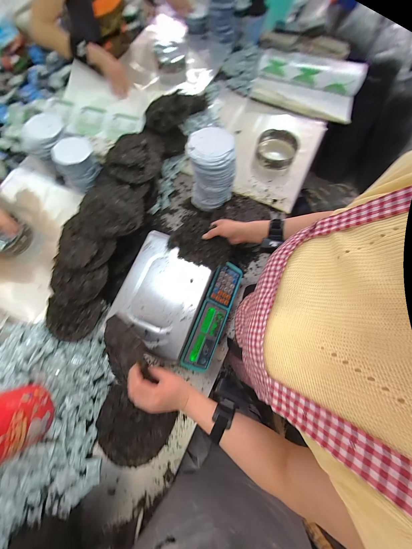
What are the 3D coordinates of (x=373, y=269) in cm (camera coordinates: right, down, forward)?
(16.3, -0.5, 20.2)

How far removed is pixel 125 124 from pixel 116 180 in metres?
0.368

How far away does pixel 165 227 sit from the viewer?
2.727ft

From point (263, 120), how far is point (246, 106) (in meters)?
0.111

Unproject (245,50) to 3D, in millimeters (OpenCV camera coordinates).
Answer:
(210, -1178, 1088)

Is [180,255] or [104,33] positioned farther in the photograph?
[104,33]

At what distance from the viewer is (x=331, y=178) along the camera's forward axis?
5.114ft

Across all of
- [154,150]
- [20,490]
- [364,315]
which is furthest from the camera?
[154,150]

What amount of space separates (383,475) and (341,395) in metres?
0.052

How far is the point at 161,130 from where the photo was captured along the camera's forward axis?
0.899m

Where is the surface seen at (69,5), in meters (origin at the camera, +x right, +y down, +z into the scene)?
(-0.591, -1.166, 0.896)

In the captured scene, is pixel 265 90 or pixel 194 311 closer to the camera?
pixel 194 311

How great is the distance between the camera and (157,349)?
540 millimetres

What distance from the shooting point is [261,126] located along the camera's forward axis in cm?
100.1

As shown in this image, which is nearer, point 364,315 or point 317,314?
point 364,315

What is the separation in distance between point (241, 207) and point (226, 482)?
2.779ft

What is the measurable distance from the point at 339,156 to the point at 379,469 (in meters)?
1.696

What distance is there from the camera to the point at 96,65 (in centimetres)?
95.7

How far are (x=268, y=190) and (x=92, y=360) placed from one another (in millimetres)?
895

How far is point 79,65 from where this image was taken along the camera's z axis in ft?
3.187

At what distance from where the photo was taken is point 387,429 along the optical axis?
6.15 inches

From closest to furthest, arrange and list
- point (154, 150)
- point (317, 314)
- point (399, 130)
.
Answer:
point (317, 314) < point (154, 150) < point (399, 130)

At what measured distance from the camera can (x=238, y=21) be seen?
1119mm
